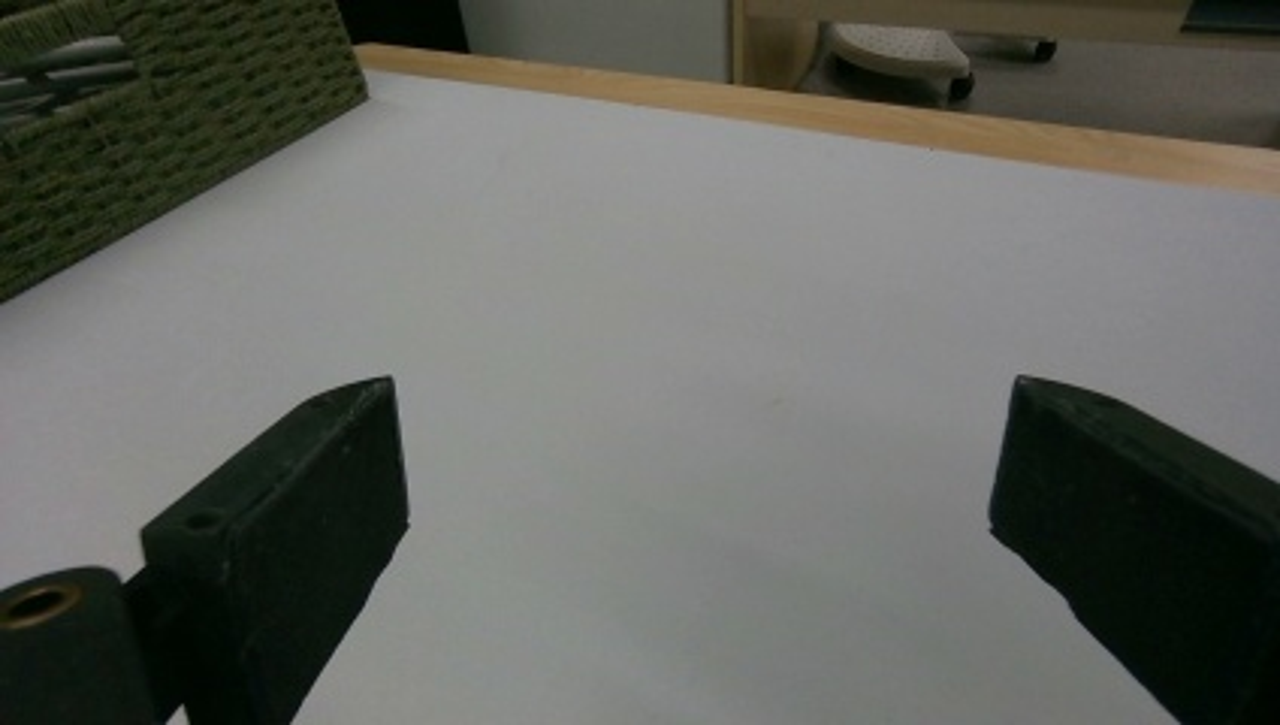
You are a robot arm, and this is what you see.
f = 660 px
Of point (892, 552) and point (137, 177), point (892, 552) is lower.
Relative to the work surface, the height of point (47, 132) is seven centimetres.
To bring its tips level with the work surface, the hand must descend eleven centimetres.
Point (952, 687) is zero centimetres above the work surface.
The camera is nineteen centimetres above the work surface.
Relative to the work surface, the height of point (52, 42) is ten centimetres.
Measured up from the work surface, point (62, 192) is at four centimetres.
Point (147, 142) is four centimetres above the work surface.
